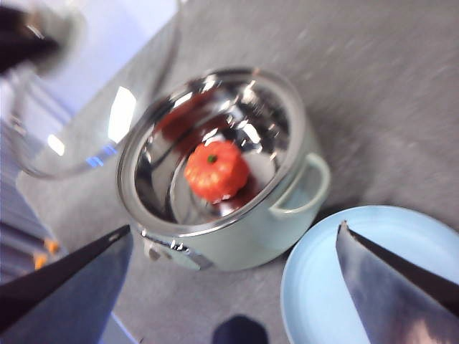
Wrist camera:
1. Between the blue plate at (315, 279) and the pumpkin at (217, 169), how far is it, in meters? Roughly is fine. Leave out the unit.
0.17
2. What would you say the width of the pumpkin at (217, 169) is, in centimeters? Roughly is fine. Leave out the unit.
7
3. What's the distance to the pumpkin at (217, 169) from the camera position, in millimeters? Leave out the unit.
388
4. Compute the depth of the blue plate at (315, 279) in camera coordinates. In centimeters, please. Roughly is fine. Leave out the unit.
37
